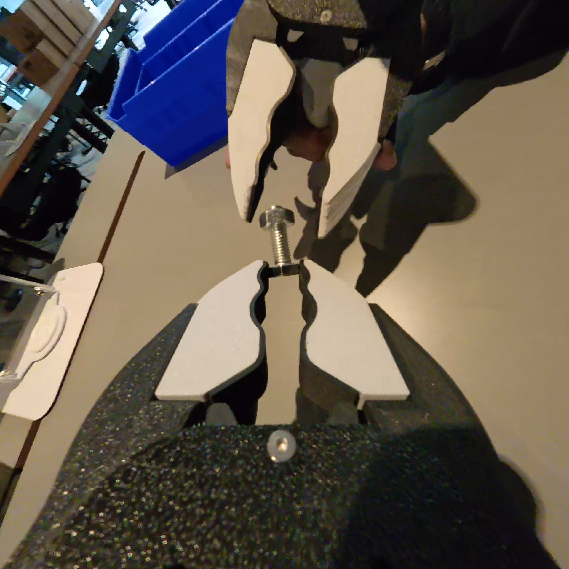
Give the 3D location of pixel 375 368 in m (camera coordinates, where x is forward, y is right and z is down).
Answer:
(0.071, 0.027, 0.025)

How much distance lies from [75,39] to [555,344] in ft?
10.02

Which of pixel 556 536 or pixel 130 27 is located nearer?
pixel 556 536

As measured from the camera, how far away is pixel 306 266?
0.12 meters

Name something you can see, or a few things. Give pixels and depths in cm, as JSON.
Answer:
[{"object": "shiny silver threaded bolt", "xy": [278, 243], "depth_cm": 12.5}, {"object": "smooth tan table", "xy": [461, 308], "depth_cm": 16.5}, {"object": "silver six-sided nut", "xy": [276, 217], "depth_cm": 12.2}]

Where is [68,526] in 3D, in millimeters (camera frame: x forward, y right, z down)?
(40, -36, 41)

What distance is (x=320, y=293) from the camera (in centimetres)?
10.3

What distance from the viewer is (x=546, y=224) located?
0.531ft

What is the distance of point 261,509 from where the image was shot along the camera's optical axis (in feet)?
0.14

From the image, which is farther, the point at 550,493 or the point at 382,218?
the point at 382,218

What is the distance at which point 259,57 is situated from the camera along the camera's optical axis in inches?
4.98

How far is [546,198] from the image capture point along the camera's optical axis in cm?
16.7

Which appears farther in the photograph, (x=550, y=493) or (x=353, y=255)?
(x=353, y=255)

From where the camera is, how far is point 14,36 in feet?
5.39

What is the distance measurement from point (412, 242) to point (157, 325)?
28.4 centimetres

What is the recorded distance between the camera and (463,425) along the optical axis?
0.190ft

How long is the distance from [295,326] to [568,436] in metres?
0.17

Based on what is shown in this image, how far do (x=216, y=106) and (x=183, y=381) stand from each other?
385mm
